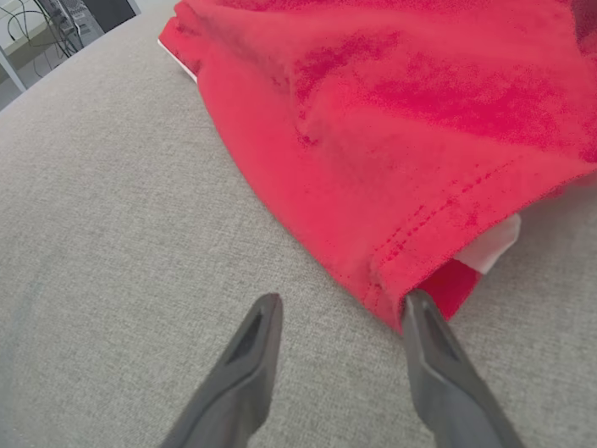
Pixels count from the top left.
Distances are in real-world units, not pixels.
Between the spot at (162,85) and the spot at (557,243), how far is it? Roughly is fine.

284 mm

Not the pixel distance, the real one: how far is the spot at (117,420) from the spot at (323,13)? Roughly is fine.

185 mm

From this vantage point, how far off is the spot at (314,366)? Roughly is fine.

131 mm

Would the spot at (6,446) be more than 300 mm from the camera in this shot? Return a boolean.

False

Is the spot at (557,243) or is the spot at (162,85) the farther one from the camera?

The spot at (162,85)

Quick one: depth of the spot at (323,13)? Roughly is fine.

190 mm

Guess how far the spot at (117,420) is from the lens. Roughly is fine.

154 mm

